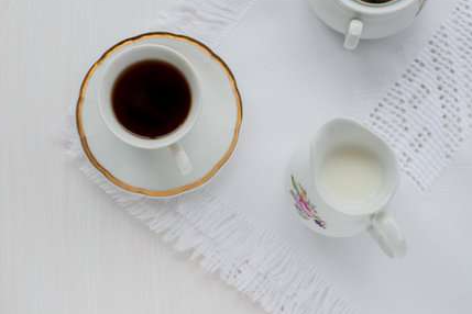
Would you say the white saucer at pixel column 195, row 144 is wider than 23 cm?
Options: Yes | No
No
Determine the physical width of the gold rim on saucer at pixel column 135, row 188.
Options: 28.9 cm | 13.8 cm | 60.3 cm
13.8 cm
I'm curious how wide the black coffee in cup at pixel column 151, row 98 is.
Options: 3.3 cm | 6.5 cm | 1.7 cm | 0.9 cm
6.5 cm
Determine the physical width of the porcelain teacup at pixel column 134, row 137.
Options: 12.9 cm | 8.2 cm
8.2 cm
